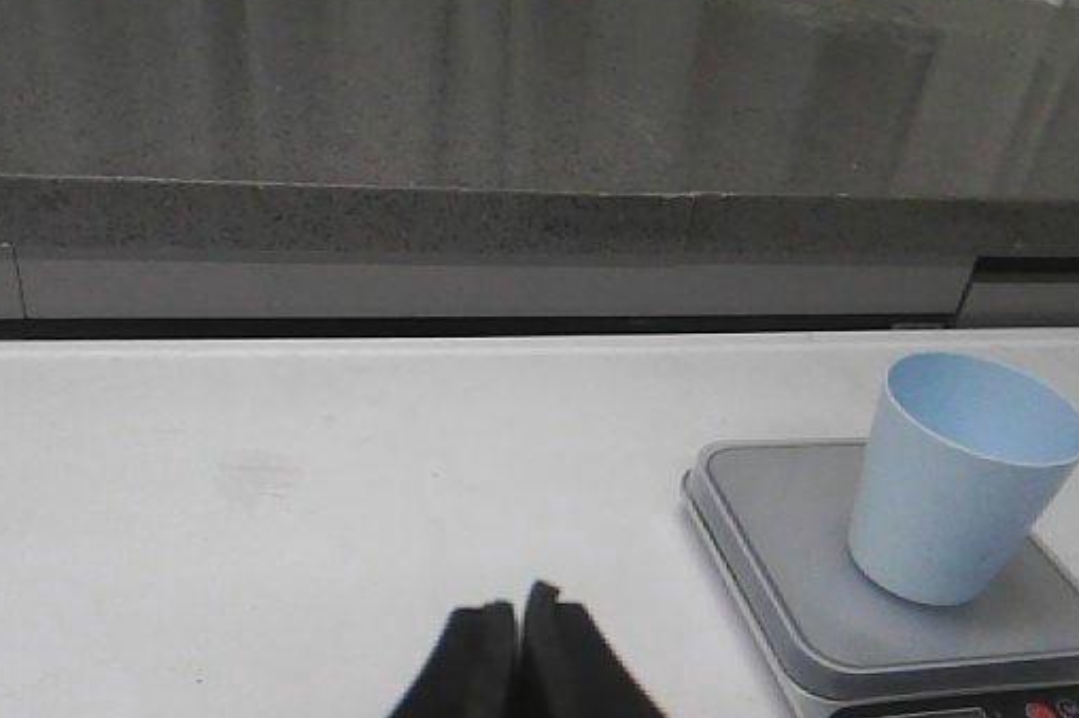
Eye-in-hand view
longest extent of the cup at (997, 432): 10.2 cm.
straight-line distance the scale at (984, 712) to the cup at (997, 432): 11.3 cm.
